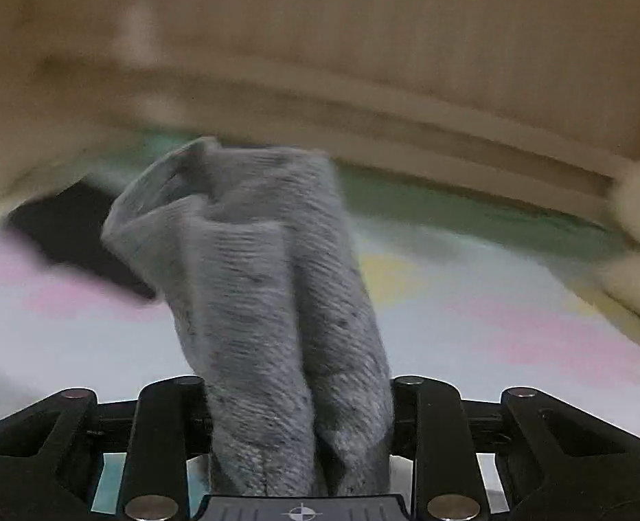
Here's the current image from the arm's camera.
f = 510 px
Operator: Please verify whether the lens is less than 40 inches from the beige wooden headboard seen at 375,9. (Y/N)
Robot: N
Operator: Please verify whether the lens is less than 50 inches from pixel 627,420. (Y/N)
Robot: Y
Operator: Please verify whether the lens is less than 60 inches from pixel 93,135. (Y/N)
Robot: Y
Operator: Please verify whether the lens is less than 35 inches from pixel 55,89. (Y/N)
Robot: N
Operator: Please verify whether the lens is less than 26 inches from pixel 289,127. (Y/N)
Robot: N
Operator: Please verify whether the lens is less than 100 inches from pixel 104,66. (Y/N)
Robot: Y
